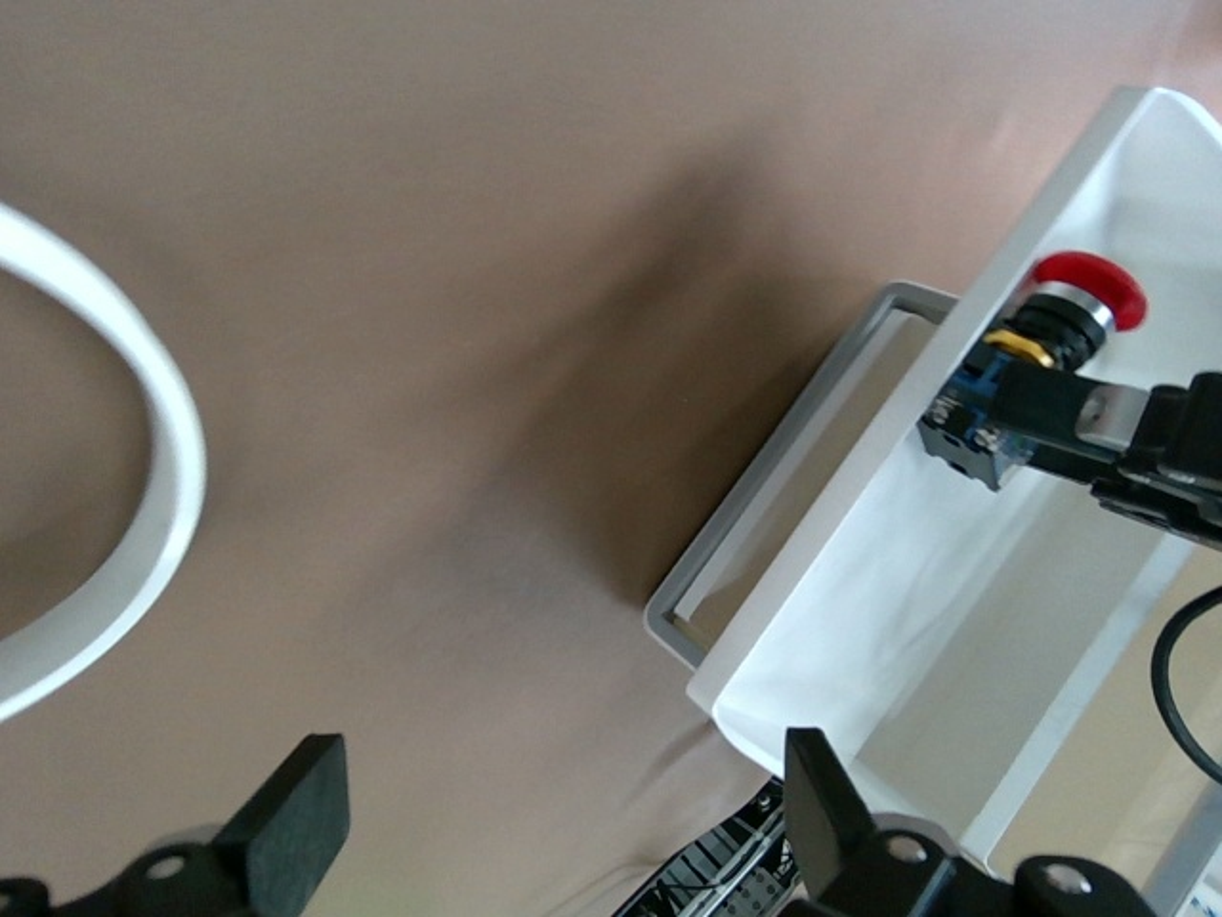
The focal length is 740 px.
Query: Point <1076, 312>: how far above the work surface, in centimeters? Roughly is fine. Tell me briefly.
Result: Its height is 15 centimetres.
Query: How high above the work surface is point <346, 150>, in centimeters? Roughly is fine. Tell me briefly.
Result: It's 0 centimetres up.
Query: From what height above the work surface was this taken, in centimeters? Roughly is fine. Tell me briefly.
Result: The camera is at 23 centimetres.
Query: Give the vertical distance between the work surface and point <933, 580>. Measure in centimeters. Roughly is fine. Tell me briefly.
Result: Its height is 14 centimetres.
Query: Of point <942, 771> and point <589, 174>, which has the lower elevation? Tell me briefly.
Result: It's point <589, 174>.
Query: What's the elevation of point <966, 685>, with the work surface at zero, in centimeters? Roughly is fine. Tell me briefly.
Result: Its height is 18 centimetres.
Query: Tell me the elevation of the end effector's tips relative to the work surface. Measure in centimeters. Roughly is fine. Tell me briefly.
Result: I'd estimate 16 centimetres.
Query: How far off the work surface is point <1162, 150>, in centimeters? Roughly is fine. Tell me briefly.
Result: Its height is 14 centimetres.
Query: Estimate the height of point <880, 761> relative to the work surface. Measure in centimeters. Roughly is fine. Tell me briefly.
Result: It's 16 centimetres up.
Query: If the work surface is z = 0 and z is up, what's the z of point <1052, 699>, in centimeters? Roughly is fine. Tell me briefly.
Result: Its height is 21 centimetres.
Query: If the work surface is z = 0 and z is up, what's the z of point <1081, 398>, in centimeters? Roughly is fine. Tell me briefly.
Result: It's 17 centimetres up.
